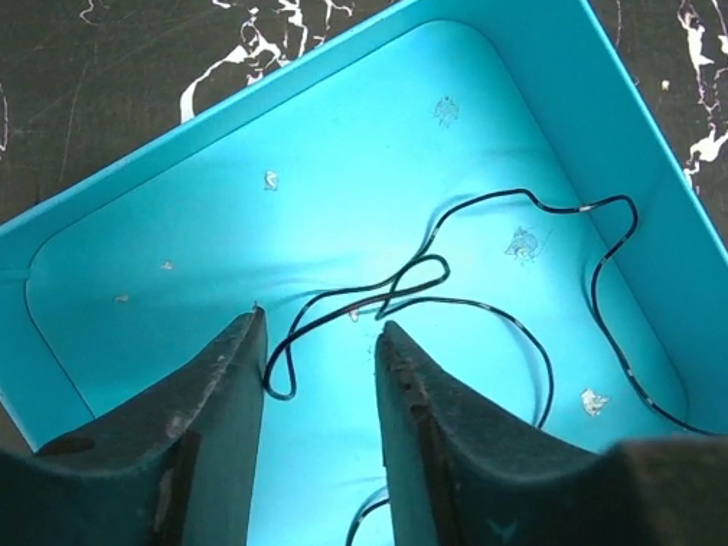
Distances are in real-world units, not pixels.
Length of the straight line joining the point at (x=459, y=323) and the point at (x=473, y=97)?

It's about 8.1 centimetres.

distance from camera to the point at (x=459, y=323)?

Roughly 22.4 centimetres.

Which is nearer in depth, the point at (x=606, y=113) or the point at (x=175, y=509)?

Should be the point at (x=175, y=509).

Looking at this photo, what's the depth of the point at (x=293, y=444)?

Around 21.2 centimetres.

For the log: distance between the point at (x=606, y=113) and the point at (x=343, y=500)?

15.1 centimetres

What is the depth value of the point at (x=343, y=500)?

21.6 centimetres or so.

